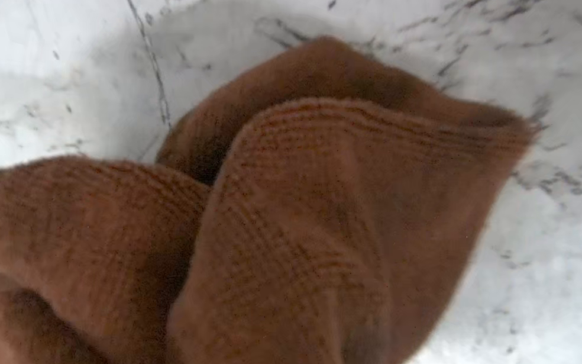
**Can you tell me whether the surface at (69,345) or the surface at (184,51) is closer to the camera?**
the surface at (69,345)

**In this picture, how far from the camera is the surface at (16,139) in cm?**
around 10.7 centimetres

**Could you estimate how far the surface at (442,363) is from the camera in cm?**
around 11.7 centimetres

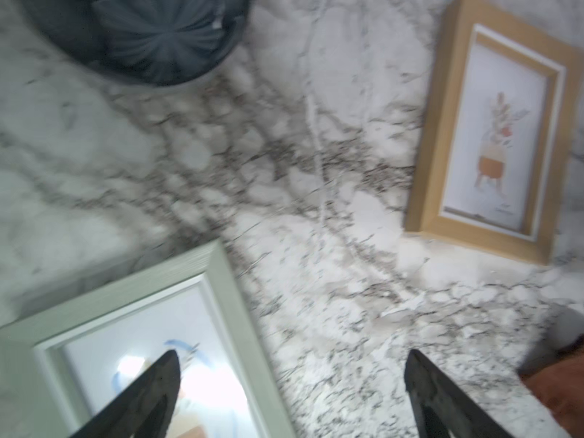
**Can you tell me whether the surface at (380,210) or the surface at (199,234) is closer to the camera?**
the surface at (199,234)

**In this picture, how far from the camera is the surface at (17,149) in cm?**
around 15.3 centimetres

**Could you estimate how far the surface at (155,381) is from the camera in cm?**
around 7.6 centimetres

